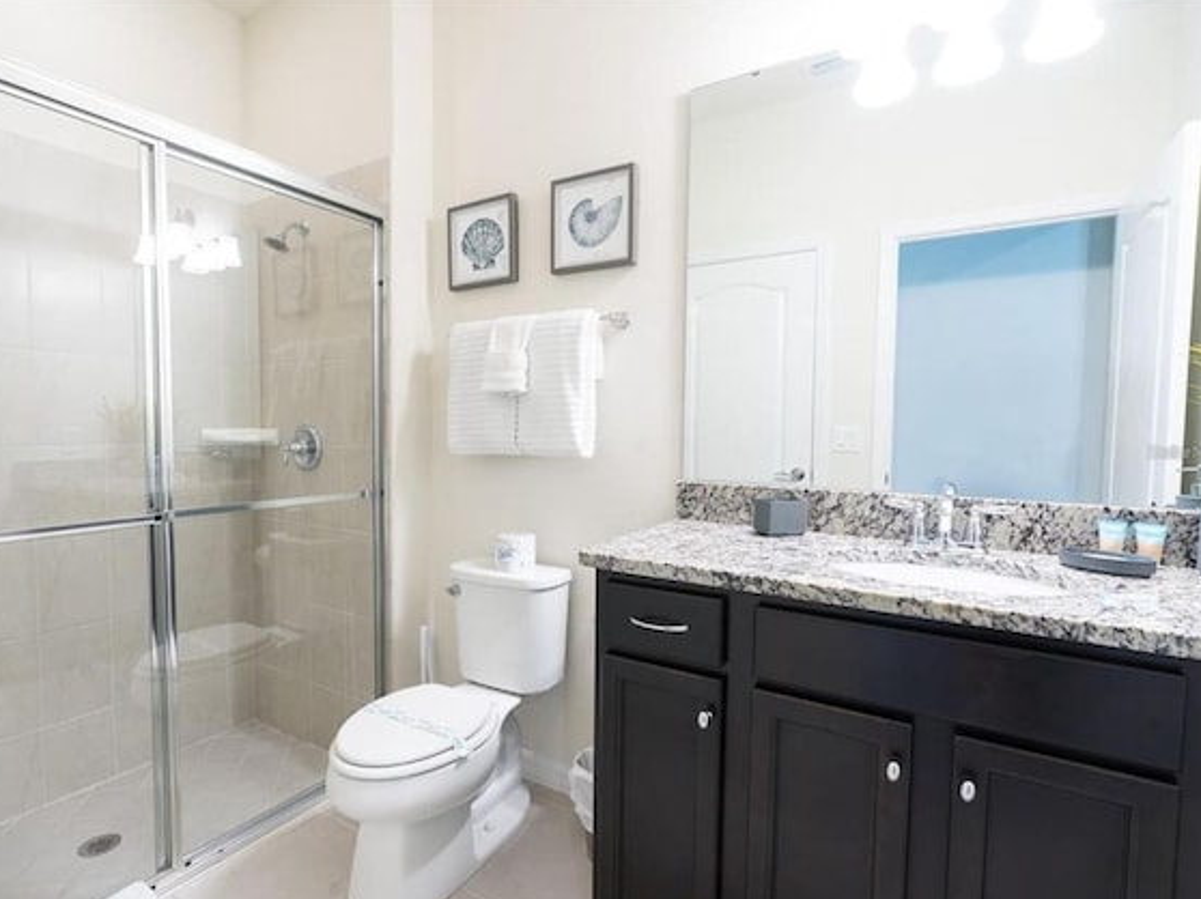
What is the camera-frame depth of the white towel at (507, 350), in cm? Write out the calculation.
Opposite edges: (512, 316), (505, 394)
Physical size across the view ≈ 22.6 cm
Apparent size = √((512 − 505)² + (394 − 316)²) = 78 px
Focal length ≈ 640 px
Distance from the camera = focal length × physical size / apparent size = 640 × 22.6 / 78 = 185.4 cm
